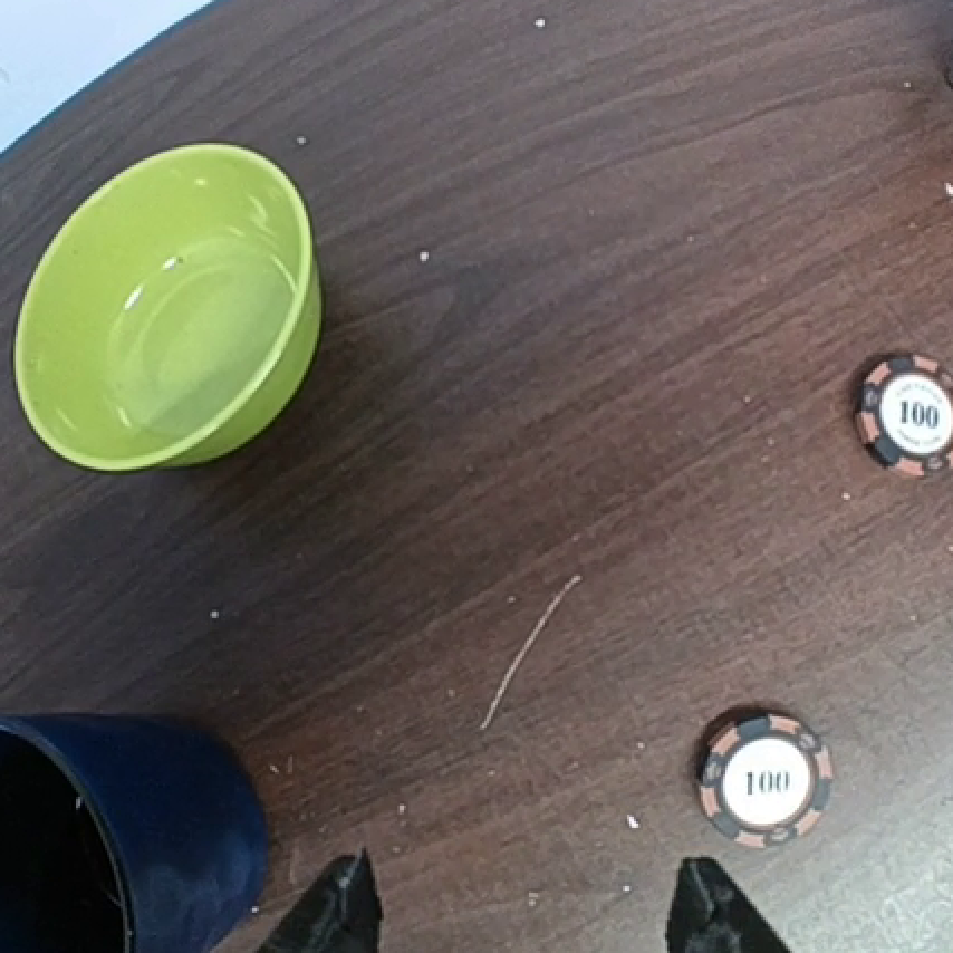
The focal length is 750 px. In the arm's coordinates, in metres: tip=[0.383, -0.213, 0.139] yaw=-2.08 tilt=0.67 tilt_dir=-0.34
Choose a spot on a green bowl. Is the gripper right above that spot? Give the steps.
Green bowl: pixel (170, 318)
Going straight down, the gripper lands at: (580, 779)
Gap right in the picture ≈ -0.146 m
Gap up in the picture ≈ 0.155 m
Picture right, in the arm's axes = (cos(yaw), sin(yaw)) = (cos(-2.08), sin(-2.08)) = (-0.487, -0.873)
Picture up, in the arm's axes = (-sin(yaw), cos(yaw)) = (0.873, -0.487)
Move = gap right × picture right + gap up × picture up = -0.146 × (-0.487, -0.873) + 0.155 × (0.873, -0.487) = (0.206, 0.052) m
New position = tip + move = (0.383, -0.213) + (0.206, 0.052) = (0.589, -0.161) m
Distance to move = √(0.206² + 0.052²) = 0.212 m
Lined up (within 0.02 m)? 0.212 ≥ 0.02, so no
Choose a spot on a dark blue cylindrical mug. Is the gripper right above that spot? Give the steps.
Dark blue cylindrical mug: pixel (85, 846)
Going straight down, the gripper lands at: (580, 779)
Gap right in the picture ≈ -0.172 m
Gap up in the picture ≈ -0.037 m
Picture right, in the arm's axes = (cos(yaw), sin(yaw)) = (cos(-2.08), sin(-2.08)) = (-0.487, -0.873)
Picture up, in the arm's axes = (-sin(yaw), cos(yaw)) = (0.873, -0.487)
Move = gap right × picture right + gap up × picture up = -0.172 × (-0.487, -0.873) + (-0.037) × (0.873, -0.487) = (0.051, 0.168) m
New position = tip + move = (0.383, -0.213) + (0.051, 0.168) = (0.434, -0.045) m
Distance to move = √(0.051² + 0.168²) = 0.176 m
Lined up (within 0.02 m)? 0.176 ≥ 0.02, so no
